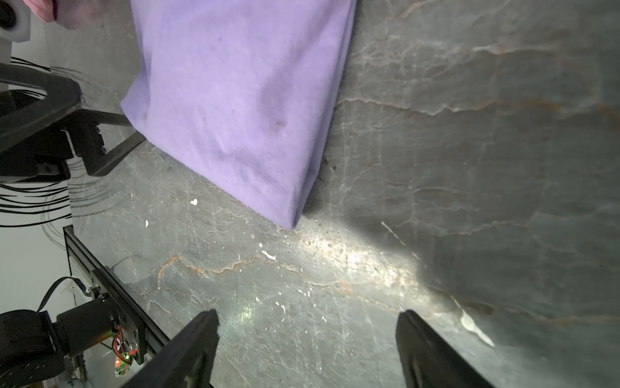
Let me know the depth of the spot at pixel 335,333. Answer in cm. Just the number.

14.5

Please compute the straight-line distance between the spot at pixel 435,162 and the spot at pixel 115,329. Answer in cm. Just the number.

49.6

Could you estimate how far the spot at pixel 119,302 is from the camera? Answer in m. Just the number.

0.353

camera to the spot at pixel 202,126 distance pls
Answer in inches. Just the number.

5.5

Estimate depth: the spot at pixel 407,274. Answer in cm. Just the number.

11.6

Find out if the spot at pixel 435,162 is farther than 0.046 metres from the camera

yes

